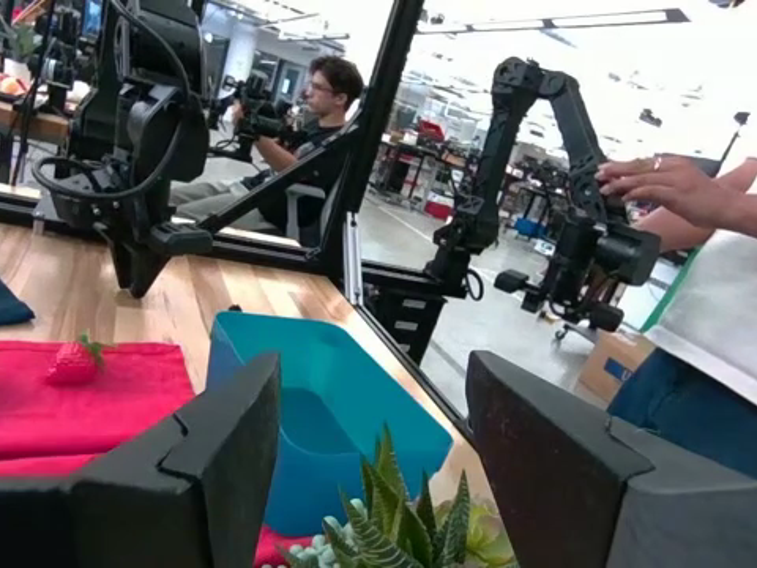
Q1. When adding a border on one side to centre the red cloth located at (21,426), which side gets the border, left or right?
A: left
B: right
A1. A

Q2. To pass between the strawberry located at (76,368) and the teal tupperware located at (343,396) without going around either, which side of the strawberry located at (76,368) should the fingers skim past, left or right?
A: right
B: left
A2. A

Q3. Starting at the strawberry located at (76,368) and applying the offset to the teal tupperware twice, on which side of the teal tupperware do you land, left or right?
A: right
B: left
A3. A

